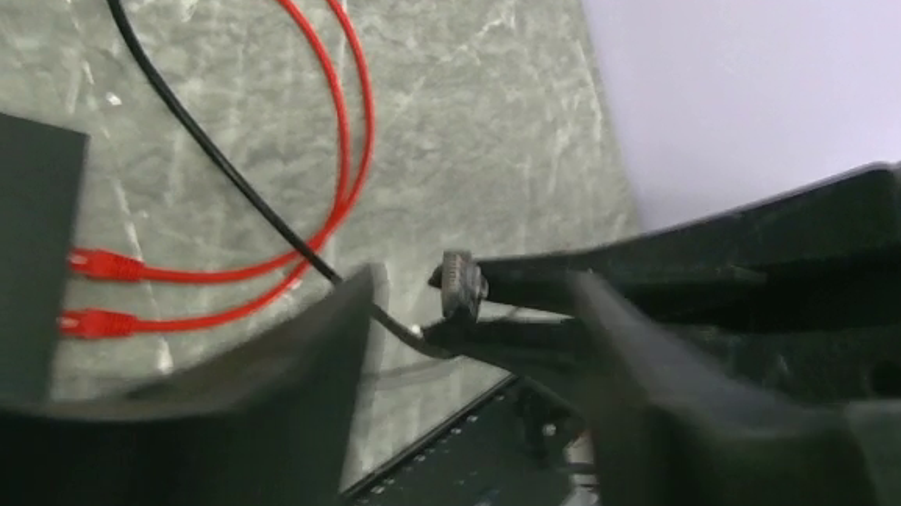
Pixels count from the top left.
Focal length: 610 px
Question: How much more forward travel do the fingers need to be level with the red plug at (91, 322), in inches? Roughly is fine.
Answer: Something like 2 in.

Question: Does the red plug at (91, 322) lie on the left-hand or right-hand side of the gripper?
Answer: Left!

